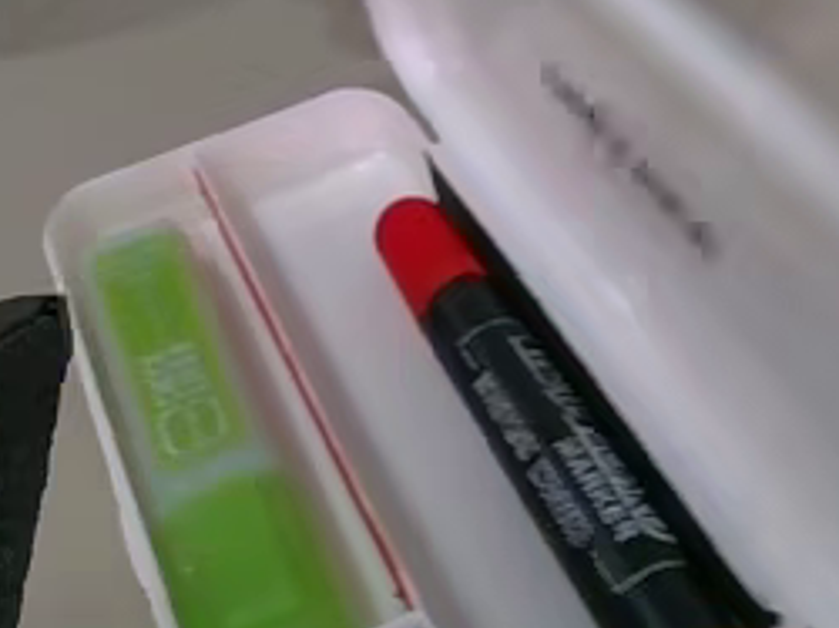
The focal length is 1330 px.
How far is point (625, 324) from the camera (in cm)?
23.5
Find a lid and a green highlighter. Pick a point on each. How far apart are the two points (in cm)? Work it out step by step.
Lid: pixel (750, 287), depth: about 19.9 cm
Green highlighter: pixel (250, 575), depth: about 20.9 cm
Difference in the image plane: about 8.9 cm
Depth difference = 20.9 - 19.9 = 1.0 cm
Distance = sqrt(difference in the image plane^2 + depth difference^2) = sqrt(8.9^2 + 1.0^2) = 9.0 cm
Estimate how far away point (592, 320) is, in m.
0.238
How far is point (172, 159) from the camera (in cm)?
28.1
